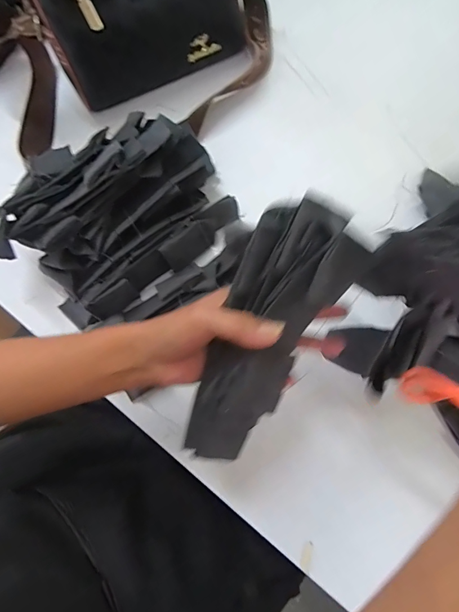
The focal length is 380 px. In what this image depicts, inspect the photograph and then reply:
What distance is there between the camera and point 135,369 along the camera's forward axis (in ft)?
0.932

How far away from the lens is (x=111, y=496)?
40.2 cm

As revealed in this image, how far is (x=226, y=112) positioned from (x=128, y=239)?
0.730ft

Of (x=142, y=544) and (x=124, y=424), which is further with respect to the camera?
(x=124, y=424)

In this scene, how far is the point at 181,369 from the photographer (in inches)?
11.30

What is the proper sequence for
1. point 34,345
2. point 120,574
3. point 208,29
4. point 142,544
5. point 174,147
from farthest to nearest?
point 208,29 > point 174,147 > point 142,544 > point 120,574 > point 34,345

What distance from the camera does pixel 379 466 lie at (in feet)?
1.186

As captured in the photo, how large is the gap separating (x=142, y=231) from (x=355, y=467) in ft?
1.129

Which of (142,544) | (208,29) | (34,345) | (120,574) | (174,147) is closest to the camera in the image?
(34,345)

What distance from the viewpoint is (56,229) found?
16.17 inches

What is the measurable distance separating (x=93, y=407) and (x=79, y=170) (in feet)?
0.923

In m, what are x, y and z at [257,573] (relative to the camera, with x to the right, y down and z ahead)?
(0.033, 0.298, 0.403)

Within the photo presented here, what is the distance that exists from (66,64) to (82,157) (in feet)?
0.415

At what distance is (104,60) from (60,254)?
9.35 inches

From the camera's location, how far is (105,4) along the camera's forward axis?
43.1 cm

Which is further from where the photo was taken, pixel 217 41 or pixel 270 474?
pixel 217 41

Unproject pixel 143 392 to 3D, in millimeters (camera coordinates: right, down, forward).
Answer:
(-88, 95, 415)

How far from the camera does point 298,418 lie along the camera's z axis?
1.342 ft

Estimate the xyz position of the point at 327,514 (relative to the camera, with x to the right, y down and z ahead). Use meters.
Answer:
(0.099, 0.210, 0.360)

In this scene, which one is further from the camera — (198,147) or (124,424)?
(124,424)

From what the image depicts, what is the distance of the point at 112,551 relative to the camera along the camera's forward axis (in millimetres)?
362

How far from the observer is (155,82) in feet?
1.735

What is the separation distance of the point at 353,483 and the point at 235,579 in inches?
6.48
